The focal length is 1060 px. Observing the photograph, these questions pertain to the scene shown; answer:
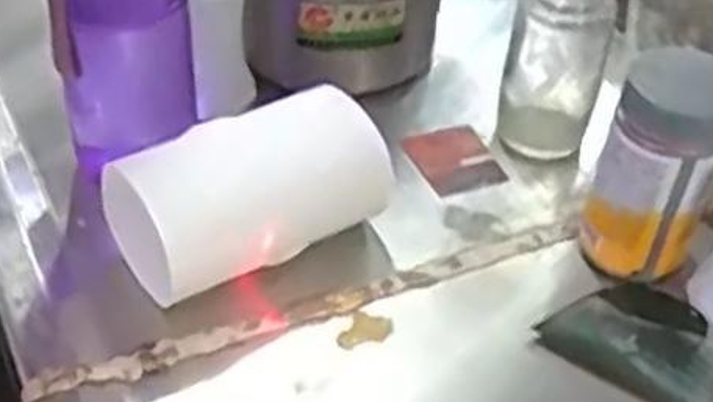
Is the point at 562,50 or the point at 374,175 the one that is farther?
the point at 562,50

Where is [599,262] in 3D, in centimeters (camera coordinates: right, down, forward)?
(12.0, 3.0, 54.5)

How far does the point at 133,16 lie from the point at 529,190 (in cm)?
24.4

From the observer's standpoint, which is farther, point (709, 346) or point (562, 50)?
point (562, 50)

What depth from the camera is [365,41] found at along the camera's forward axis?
0.635m

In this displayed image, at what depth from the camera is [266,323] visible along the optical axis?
0.513 m

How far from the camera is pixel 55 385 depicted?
46.1 centimetres

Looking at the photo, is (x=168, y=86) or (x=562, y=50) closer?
(x=168, y=86)

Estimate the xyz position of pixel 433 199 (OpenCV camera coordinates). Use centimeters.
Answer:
(4.2, -0.1, 58.7)

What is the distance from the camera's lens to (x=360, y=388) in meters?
0.496

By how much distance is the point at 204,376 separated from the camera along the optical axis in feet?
1.619

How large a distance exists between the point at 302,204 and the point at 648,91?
0.168 metres

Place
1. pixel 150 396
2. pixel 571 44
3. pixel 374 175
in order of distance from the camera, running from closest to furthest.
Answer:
pixel 150 396, pixel 374 175, pixel 571 44

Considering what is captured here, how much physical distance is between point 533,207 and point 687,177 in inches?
4.66

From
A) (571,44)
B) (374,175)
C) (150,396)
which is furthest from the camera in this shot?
(571,44)

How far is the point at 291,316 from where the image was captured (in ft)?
1.709

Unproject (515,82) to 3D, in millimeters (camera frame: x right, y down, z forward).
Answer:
(92, -70, 638)

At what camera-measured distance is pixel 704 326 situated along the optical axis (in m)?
0.514

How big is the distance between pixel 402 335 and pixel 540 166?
16.8 cm

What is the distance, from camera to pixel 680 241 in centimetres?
53.3

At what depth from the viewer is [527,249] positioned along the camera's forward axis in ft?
1.849

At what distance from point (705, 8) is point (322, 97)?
0.217 m

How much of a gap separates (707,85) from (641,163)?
0.145ft
